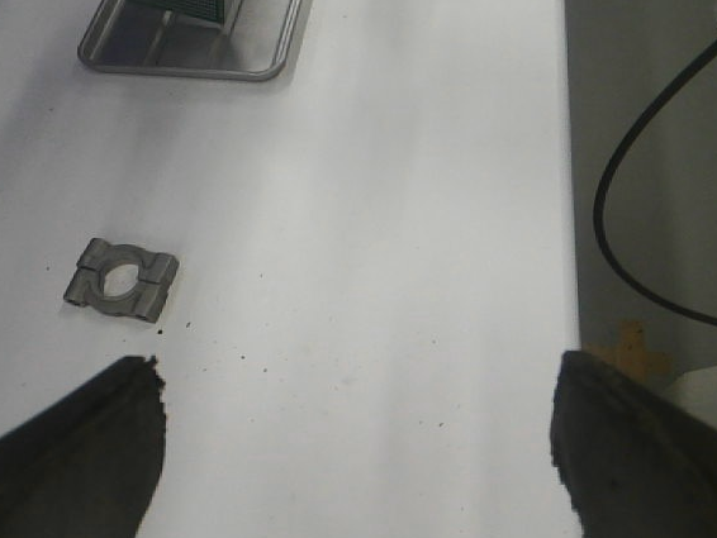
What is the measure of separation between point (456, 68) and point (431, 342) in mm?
192

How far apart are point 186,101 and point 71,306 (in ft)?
0.508

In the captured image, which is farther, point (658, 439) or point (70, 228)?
point (70, 228)

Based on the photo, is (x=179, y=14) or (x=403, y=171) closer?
(x=403, y=171)

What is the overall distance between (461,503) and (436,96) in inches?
9.55

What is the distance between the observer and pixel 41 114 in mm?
414

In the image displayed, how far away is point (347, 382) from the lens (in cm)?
31.0

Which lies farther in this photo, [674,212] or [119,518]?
[674,212]

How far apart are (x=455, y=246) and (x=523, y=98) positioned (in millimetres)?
117

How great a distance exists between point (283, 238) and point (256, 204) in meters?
0.030

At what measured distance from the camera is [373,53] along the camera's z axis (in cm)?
41.8

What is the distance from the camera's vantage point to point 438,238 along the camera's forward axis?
13.58 inches

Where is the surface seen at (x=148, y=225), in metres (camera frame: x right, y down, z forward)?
(-0.123, -0.025, 0.365)

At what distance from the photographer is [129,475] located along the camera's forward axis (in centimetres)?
9.6

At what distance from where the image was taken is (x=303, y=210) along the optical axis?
1.186 ft

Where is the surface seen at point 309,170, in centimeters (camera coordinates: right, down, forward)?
(-3.0, -6.0, 37.5)

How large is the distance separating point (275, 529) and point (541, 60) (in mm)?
320

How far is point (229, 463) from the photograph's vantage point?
0.296 metres

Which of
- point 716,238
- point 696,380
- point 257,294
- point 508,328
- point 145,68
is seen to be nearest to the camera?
point 508,328

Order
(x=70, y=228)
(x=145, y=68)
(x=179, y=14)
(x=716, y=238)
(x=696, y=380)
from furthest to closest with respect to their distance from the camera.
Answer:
(x=716, y=238), (x=696, y=380), (x=179, y=14), (x=145, y=68), (x=70, y=228)

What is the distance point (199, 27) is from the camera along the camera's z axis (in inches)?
17.35

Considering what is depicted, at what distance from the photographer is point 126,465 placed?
0.094m

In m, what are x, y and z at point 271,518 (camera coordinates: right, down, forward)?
(-0.039, 0.112, 0.283)
